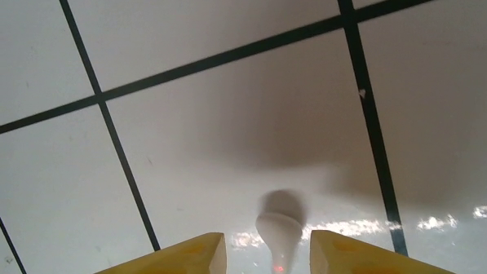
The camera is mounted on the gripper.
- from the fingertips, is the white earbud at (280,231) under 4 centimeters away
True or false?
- true
